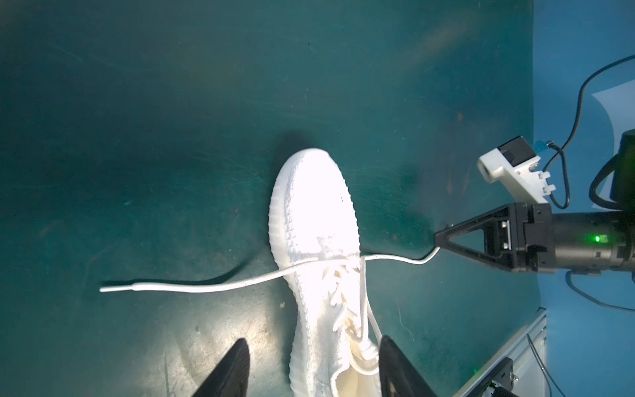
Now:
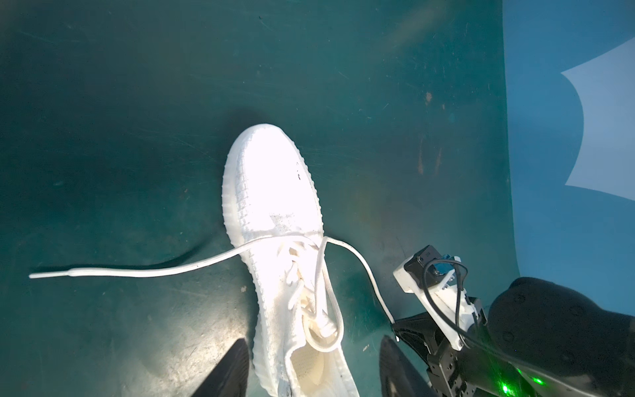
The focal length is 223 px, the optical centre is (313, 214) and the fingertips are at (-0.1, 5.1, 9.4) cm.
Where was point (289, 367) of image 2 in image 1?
[334, 388]
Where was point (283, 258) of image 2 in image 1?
[328, 281]
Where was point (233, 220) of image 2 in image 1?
[280, 240]
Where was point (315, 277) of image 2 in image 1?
[359, 301]
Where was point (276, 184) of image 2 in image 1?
[322, 207]
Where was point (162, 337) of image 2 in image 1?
[207, 349]
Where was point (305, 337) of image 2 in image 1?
[349, 360]
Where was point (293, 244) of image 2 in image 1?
[338, 268]
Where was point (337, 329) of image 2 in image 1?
[378, 353]
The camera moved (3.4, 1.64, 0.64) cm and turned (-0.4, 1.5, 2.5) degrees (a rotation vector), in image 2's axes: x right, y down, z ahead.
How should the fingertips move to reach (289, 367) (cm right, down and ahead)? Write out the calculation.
In image 1: (334, 388)
Lens distortion: small
Corrected for the turn = (334, 388) rotated by (0.4, -1.5, -2.5) degrees = (335, 384)
Shift in x = 335 - 289 = 46 px
Pixels from centre = 335 - 313 = 22 px
Depth = (focal length * move right - pixels from centre * move ahead) / shift = (223 * 3.4 - 22 * 0.64) / 46 = (758.2 - 14.08) / 46 = 744.12 / 46 = 16.2 cm
Right of the camera: about -1.7 cm
Down from the camera: about 10.3 cm
From the fingertips = (right, down, depth) - fingertips = (-1.7, 10.3, 16.2) - (-0.1, 5.1, 9.4) = (-1.6, 5.2, 6.8) cm
Between the fingers? no
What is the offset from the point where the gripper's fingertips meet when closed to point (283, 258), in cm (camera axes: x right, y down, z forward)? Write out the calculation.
In image 1: (328, 281)
Lens distortion: small
Corrected for the turn = (328, 281) rotated by (0.4, -1.5, -2.5) degrees = (325, 279)
Shift in x = 325 - 283 = 42 px
Pixels from centre = 325 - 313 = 12 px
Depth = (focal length * move right - pixels from centre * move ahead) / shift = (223 * 3.4 - 12 * 0.64) / 42 = (758.2 - 7.68) / 42 = 750.52 / 42 = 17.9 cm
Right of the camera: about -2.4 cm
Down from the camera: about 3.3 cm
From the fingertips = (right, down, depth) - fingertips = (-2.4, 3.3, 17.9) - (-0.1, 5.1, 9.4) = (-2.3, -1.8, 8.5) cm
Between the fingers? no
